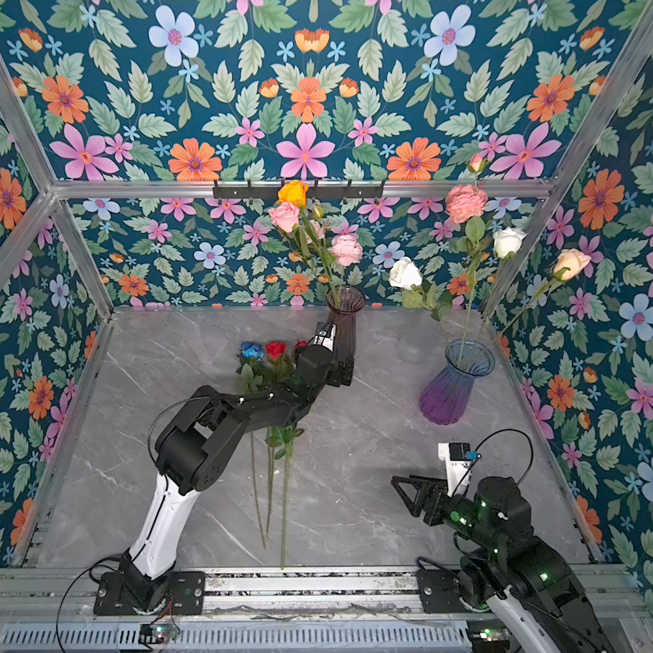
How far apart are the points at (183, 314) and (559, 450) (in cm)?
105.8
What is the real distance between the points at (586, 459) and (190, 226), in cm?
108.3
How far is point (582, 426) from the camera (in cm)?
89.4
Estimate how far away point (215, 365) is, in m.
1.080
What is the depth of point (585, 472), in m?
0.886
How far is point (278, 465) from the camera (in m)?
0.914
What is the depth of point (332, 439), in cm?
95.6
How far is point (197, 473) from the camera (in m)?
0.542
